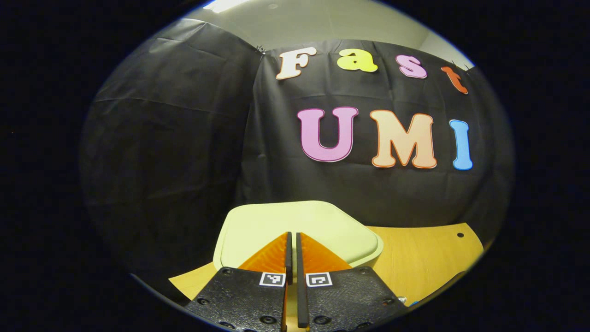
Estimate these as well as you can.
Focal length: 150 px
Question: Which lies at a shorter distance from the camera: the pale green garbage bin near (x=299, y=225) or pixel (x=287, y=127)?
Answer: The pale green garbage bin near (x=299, y=225), I think.

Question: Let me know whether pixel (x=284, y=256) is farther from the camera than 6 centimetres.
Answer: yes

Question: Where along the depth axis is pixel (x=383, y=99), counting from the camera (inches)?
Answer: About 20.3 inches.

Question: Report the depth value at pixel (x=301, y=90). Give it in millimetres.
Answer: 668 millimetres or so.

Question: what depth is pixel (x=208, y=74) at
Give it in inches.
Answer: About 17.2 inches.

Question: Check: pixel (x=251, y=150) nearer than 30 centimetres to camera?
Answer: no

